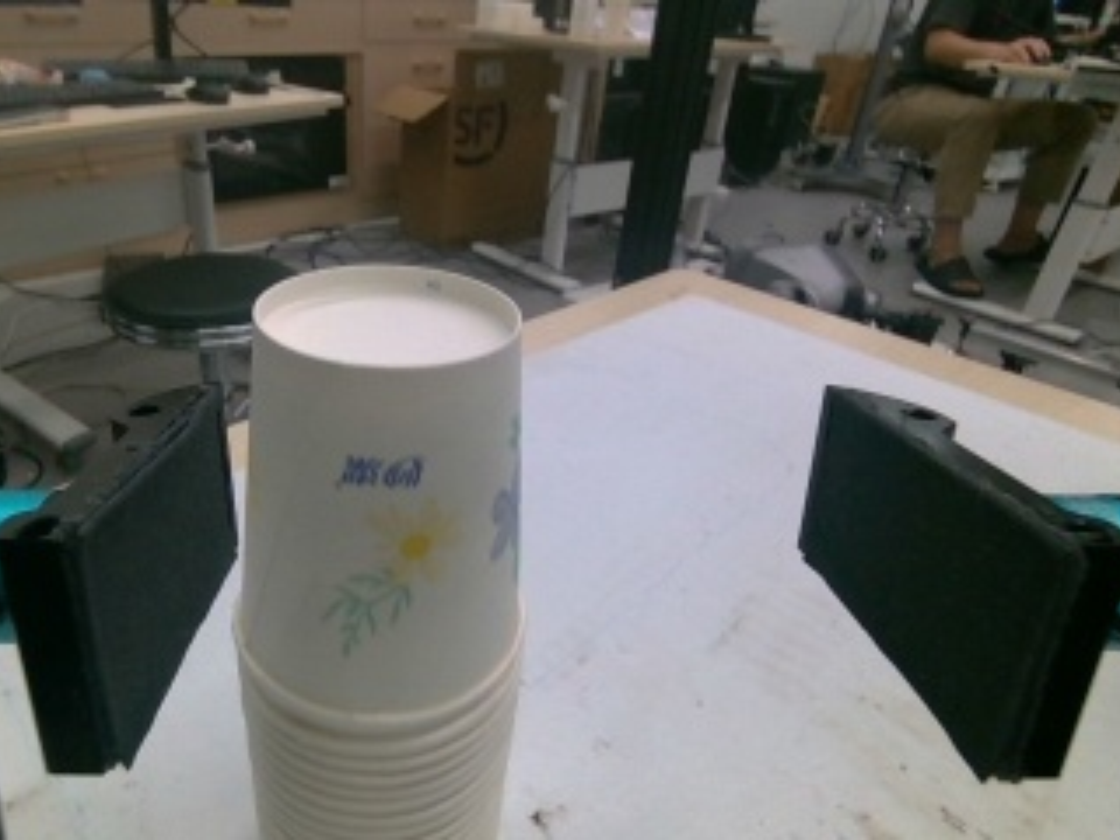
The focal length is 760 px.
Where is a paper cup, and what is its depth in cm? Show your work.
Location: (383, 621)
Edge pixels: (379, 267), (379, 712)
Apparent span = 712 - 267 = 445 px
True span ≈ 9.6 cm
Distance from the camera = focal length × true span / apparent span = 760 × 9.6 / 445 = 16.4 cm
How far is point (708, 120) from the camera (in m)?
2.63
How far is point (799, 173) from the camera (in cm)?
403.8
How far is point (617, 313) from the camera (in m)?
0.69
